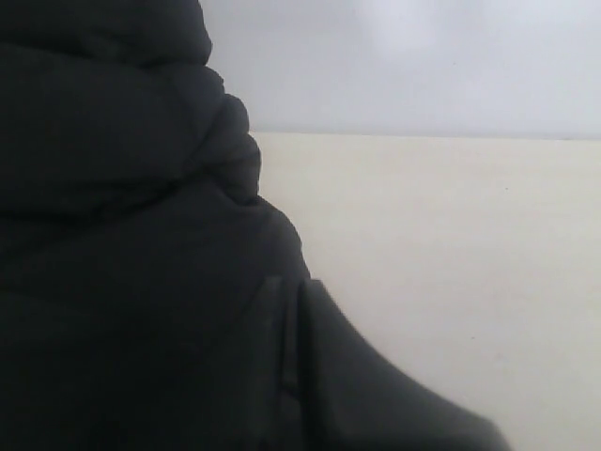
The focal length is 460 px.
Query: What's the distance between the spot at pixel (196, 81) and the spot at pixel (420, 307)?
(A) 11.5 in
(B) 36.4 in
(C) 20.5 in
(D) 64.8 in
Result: (A) 11.5 in
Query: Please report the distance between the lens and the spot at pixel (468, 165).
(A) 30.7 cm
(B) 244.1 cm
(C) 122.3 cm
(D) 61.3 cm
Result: (D) 61.3 cm
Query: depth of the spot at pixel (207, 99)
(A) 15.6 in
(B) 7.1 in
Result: (B) 7.1 in
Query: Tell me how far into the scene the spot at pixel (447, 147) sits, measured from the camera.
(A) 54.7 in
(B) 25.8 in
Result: (B) 25.8 in
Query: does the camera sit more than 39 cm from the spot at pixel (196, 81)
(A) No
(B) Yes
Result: (A) No
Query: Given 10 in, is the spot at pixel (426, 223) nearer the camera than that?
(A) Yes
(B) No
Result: (B) No
